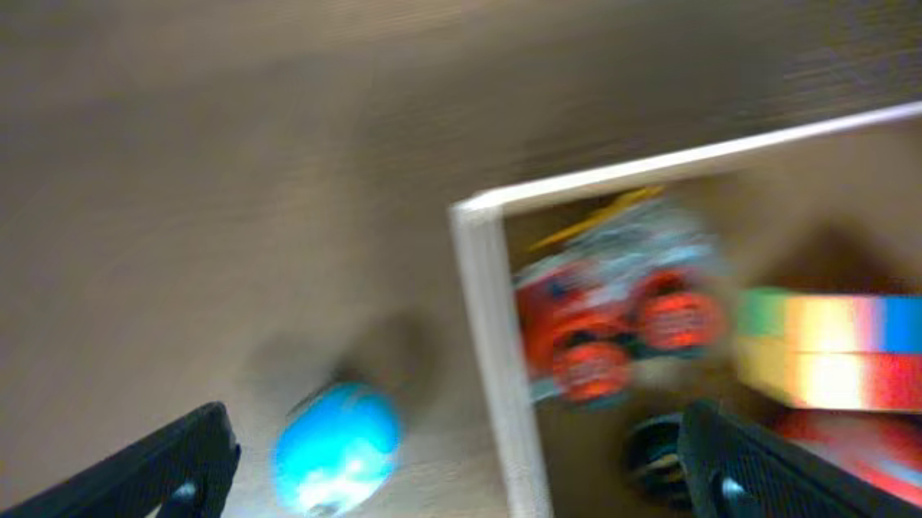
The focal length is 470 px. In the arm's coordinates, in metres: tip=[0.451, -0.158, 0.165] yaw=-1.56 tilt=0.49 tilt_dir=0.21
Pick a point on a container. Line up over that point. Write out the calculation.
Container: at (804, 192)
Going straight down, the gripper lands at: (493, 325)
Gap right in the image ~ 0.166 m
Gap up in the image ~ 0.074 m
Image right, in the arm's axes = (cos(yaw), sin(yaw)) = (cos(-1.56), sin(-1.56)) = (0.011, -1.000)
Image up, in the arm's axes = (-sin(yaw), cos(yaw)) = (1.000, 0.011)
Move = gap right * image right + gap up * image up = 0.166 * (0.011, -1.000) + 0.074 * (1.000, 0.011) = (0.076, -0.165) m
Goal = tip + move = (0.451, -0.158) + (0.076, -0.165) = (0.527, -0.323) m
Distance to move = sqrt(0.076**2 + (-0.165)**2) = 0.182 m
Already lined up (within 0.02 m)? 0.182 >= 0.02, so no
